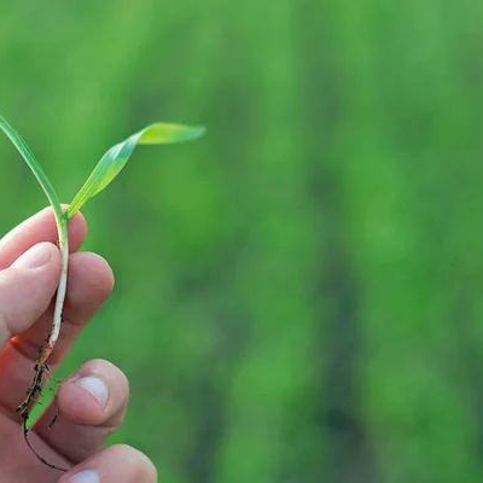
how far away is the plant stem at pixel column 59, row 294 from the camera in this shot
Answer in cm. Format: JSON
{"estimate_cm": 34.3}
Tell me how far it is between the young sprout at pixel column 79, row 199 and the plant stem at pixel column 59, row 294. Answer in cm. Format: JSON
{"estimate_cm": 3.1}
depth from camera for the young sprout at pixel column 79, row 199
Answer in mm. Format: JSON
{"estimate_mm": 352}
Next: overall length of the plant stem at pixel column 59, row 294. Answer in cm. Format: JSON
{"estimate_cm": 4.7}
